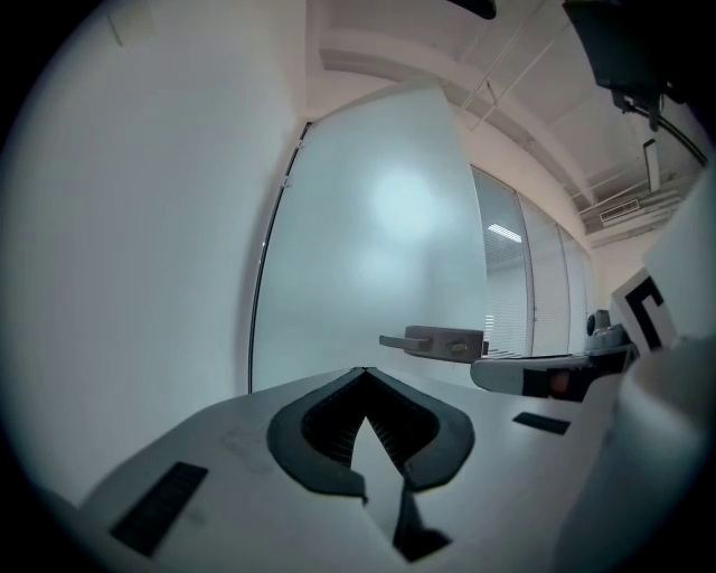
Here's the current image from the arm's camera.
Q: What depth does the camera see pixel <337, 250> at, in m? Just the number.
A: 0.867
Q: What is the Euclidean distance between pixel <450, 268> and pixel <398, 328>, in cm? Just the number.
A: 49.4
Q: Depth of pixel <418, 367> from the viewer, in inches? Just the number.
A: 33.2
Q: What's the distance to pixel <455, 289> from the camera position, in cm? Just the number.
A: 95.6
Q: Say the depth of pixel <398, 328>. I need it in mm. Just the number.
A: 870
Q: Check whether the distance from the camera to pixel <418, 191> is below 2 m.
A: yes
